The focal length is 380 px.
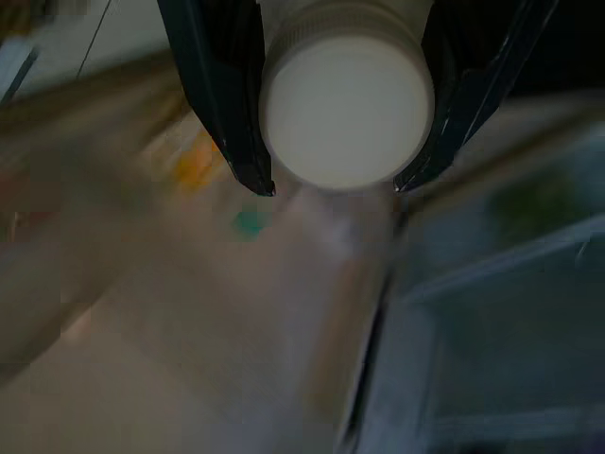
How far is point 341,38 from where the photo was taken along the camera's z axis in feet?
0.223

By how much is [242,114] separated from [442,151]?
0.045m

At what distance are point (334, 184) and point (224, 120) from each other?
2.8cm

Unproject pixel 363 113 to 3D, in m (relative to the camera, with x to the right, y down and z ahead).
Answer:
(0.013, -0.025, 0.077)

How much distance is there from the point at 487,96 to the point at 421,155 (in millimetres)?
20

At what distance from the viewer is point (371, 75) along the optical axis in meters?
0.071

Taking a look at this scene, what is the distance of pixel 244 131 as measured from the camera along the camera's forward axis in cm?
7.9

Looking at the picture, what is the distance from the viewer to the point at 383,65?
70 millimetres

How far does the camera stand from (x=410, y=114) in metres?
0.076

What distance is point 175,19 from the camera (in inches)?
2.38

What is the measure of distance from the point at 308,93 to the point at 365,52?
13 millimetres

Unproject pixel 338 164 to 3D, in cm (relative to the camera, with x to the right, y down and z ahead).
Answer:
(0.8, -1.6, 8.3)

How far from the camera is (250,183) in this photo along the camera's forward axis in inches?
3.73

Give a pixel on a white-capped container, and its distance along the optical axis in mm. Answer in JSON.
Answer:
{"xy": [346, 109], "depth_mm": 77}

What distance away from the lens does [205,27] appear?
0.201ft
